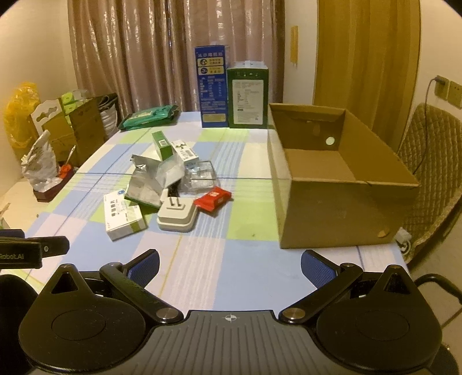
Taking depth into account, what's the distance between the dark green carton at <247, 97> and the white medicine box at <124, 215>?
approximately 492 millimetres

Taking depth into account, what's the distance between the green wipes pack at <150, 117> and the white plug adapter at <177, 215>?
approximately 530 millimetres

Taking depth into account, what's the distance between the blue carton at <212, 86> and the red packet at <213, 199>?
approximately 411 millimetres

how wide would u say the red packet is
approximately 35 millimetres

what is distance of the white medicine box to the camera
approximately 363 millimetres

